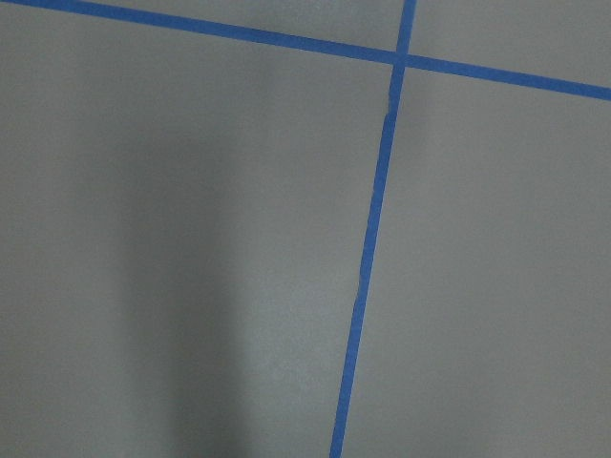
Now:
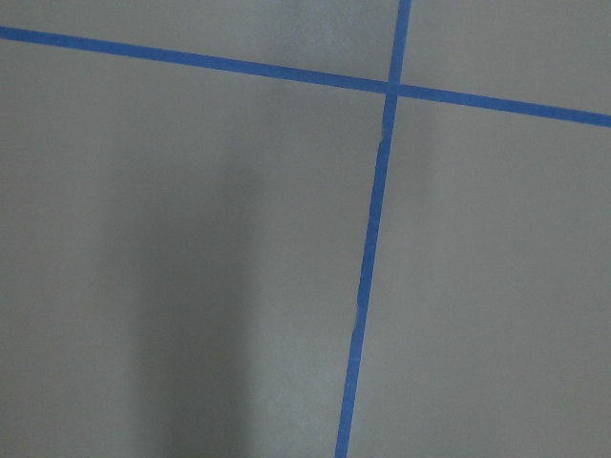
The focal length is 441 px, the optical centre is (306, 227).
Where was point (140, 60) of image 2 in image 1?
[141, 26]
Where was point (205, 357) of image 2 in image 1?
[212, 325]
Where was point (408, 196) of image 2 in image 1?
[412, 169]
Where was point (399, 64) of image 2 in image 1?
[407, 33]
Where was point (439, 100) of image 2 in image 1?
[447, 72]
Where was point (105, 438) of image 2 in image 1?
[117, 401]
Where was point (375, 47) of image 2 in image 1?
[383, 15]
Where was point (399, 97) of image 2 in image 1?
[407, 68]
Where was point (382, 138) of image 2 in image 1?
[388, 111]
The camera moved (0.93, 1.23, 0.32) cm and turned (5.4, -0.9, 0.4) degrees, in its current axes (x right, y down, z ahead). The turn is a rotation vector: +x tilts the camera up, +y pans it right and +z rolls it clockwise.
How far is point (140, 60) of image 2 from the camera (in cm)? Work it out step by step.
In image 1: (141, 26)
Lens distortion: small
With the camera's turn undone = (141, 26) rotated by (-5.4, 0.9, -0.4) degrees = (154, 76)
Disparity in y = 76 - 60 = 16 px
Pixels from centre = 76 - 227 = -151 px
Depth = (focal length × move down - pixels from centre × move ahead) / disparity = (441 × 1.23 - (-151) × 0.32) / 16 = (542.43 - (-48.32)) / 16 = 590.75 / 16 = 36.9 cm
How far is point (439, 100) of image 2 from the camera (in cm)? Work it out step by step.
In image 1: (447, 72)
Lens distortion: small
With the camera's turn undone = (447, 72) rotated by (-5.4, 0.9, -0.4) degrees = (450, 116)
Disparity in y = 116 - 100 = 16 px
Pixels from centre = 116 - 227 = -111 px
Depth = (focal length × move down - pixels from centre × move ahead) / disparity = (441 × 1.23 - (-111) × 0.32) / 16 = (542.43 - (-35.52)) / 16 = 577.95 / 16 = 36.1 cm
